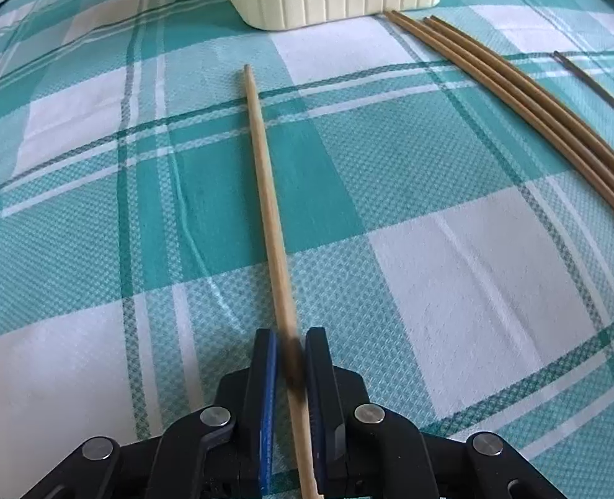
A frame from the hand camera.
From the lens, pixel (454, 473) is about 6.8 centimetres away.
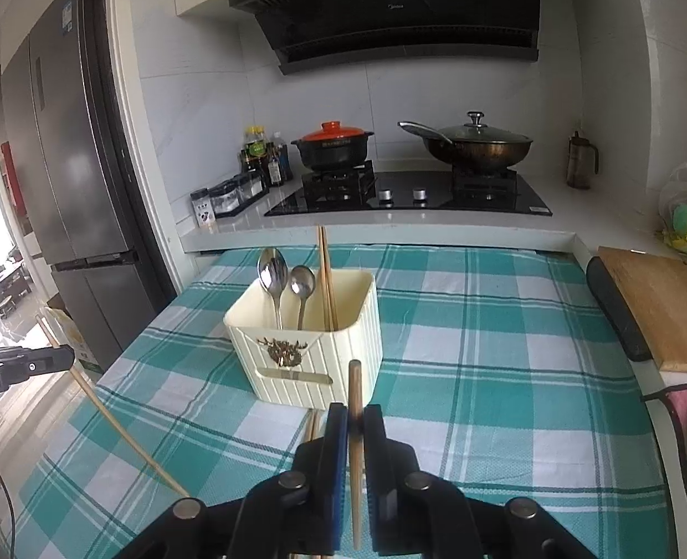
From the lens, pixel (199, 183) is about 99.5 centimetres away.
